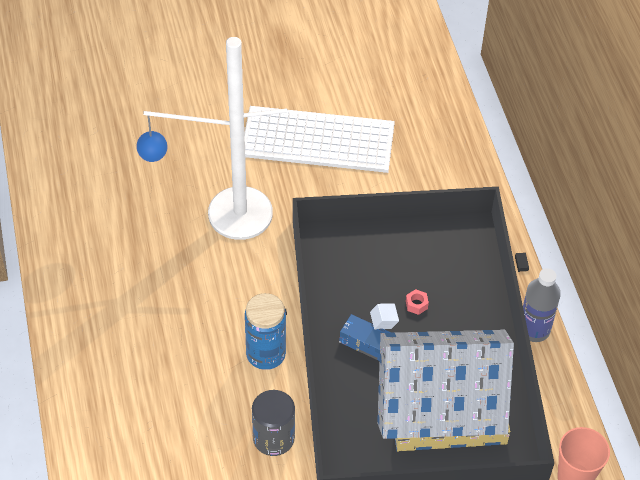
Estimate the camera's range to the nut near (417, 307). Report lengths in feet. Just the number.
8.9
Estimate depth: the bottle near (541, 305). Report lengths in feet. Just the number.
8.6
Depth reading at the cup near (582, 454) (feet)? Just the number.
8.3
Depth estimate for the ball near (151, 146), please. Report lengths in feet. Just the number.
8.7
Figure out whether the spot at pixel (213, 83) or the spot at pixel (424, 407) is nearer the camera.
spot at pixel (424, 407)
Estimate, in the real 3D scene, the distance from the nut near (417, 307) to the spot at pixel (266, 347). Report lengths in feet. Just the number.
1.0
